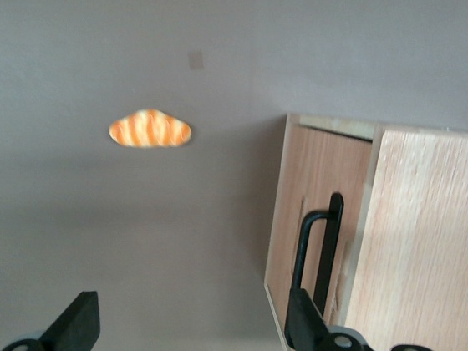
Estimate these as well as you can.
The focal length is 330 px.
Lateral offset direction of the top drawer near <314, 213> relative to the TCP: left or right?
right
Forward gap along the tool axis between gripper tips and the top drawer near <314, 213>? Give it in mm.
172
